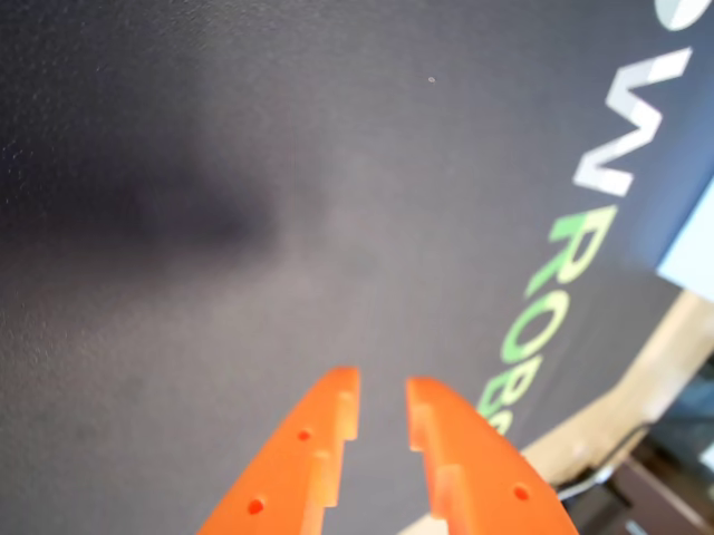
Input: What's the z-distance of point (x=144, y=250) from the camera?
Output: 10.9 centimeters.
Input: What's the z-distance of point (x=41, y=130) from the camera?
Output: 8.3 centimeters.
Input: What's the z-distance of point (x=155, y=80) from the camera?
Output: 9.1 centimeters.
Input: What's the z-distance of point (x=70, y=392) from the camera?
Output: 11.9 centimeters.
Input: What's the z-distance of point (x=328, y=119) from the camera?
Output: 12.0 centimeters.
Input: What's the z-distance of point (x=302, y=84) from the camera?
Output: 11.0 centimeters.
